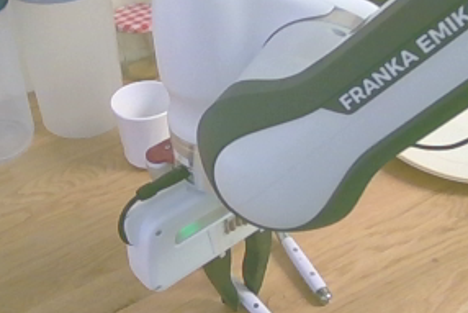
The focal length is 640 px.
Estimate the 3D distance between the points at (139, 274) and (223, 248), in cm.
7.5
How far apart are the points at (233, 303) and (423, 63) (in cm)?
37.7
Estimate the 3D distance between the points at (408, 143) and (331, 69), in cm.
5.3
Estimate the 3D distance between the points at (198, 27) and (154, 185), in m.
0.136
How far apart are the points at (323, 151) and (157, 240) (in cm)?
20.5
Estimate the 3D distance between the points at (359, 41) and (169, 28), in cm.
16.0
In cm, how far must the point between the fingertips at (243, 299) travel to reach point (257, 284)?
2.4
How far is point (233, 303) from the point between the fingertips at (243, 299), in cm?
2.8
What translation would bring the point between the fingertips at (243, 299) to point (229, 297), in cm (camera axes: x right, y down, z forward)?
-1.2, -1.0, -3.5
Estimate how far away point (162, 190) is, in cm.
48.9
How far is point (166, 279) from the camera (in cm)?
51.6
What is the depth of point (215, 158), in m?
0.361
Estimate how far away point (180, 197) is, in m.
0.500
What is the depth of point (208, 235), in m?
0.527
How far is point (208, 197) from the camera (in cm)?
50.7
